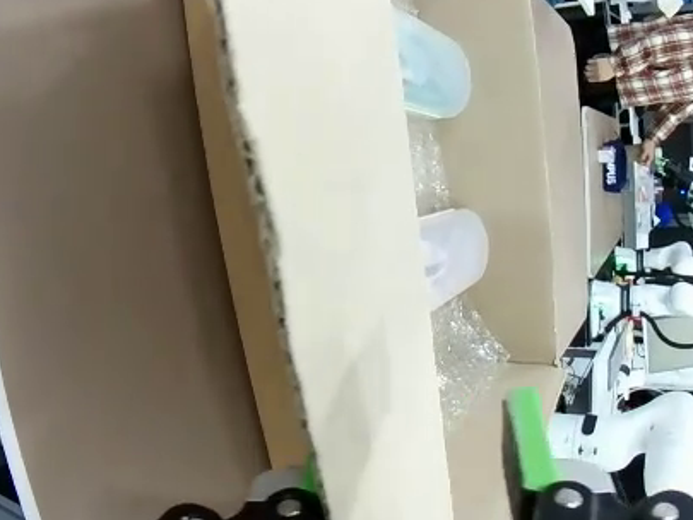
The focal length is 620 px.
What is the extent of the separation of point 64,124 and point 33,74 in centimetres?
2.1

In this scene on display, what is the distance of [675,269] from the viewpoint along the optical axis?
102.75 inches

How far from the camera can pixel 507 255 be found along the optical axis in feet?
1.585

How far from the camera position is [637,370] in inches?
119.47

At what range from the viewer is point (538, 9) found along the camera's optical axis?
874 mm

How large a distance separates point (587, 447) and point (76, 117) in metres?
1.077

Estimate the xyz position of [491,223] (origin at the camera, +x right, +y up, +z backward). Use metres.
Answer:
(0.115, 0.029, -0.481)

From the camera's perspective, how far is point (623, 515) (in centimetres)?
9.8

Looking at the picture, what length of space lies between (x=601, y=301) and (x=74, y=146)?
2.204 m

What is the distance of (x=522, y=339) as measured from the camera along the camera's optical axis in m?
0.495

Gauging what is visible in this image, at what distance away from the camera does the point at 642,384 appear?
317.2 cm

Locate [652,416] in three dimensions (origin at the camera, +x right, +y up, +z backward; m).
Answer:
(0.576, -0.300, -1.050)

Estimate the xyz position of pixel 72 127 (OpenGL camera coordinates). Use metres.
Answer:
(-0.098, 0.046, -0.203)

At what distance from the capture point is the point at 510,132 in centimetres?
46.4

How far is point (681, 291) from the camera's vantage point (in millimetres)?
1941
